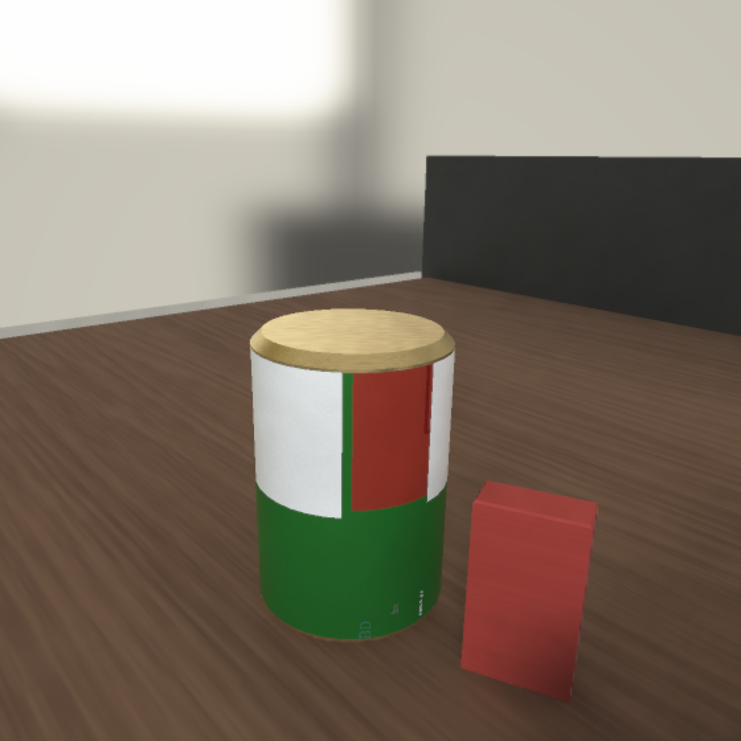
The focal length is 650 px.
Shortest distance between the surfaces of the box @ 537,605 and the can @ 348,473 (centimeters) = 1.8
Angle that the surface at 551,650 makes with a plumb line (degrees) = 0
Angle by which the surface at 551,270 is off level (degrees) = 90
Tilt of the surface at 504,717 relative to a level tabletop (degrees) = 0
